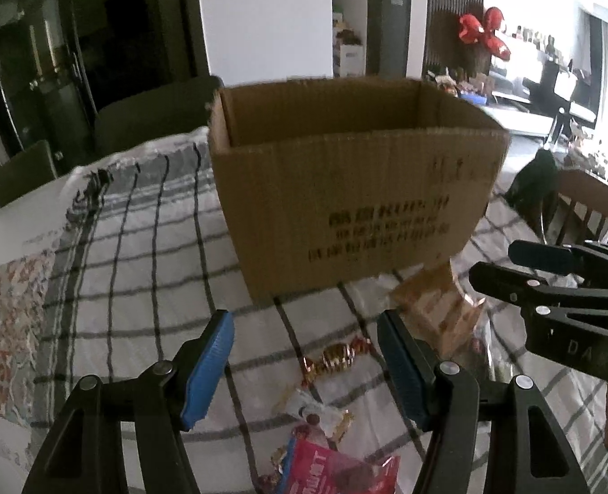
Could you check if pixel (340, 67) is closer to the camera than 2000 millimetres? (Y/N) Answer: N
depth from camera for pixel (245, 180)
[mm] A rough figure will do. Answer: The depth is 148 millimetres.
Tell me the distance between pixel (461, 127) and pixel (293, 37). [mm] A rough figure will do. Answer: About 1174 millimetres, straight-line.
Distance from camera to pixel (293, 37) minus distance to pixel (110, 201): what is it? [mm] A rough figure will do. Answer: Pixel (293, 37) is 630 millimetres farther back.
How far is pixel (316, 281) from me, looking through this camera? [mm] A rough figure will do. Answer: That's 242 millimetres.
Ranking pixel (461, 127) and pixel (415, 202) by distance from the camera, which comes out farther? Answer: My answer is pixel (461, 127).
Tell me how far it is between pixel (245, 180) and pixel (110, 201). [mm] A rough figure will do. Answer: Close to 375 millimetres.
What's the distance between pixel (316, 281) and pixel (415, 202)? [mm] A rough figure will do. Answer: I'd say 108 millimetres.
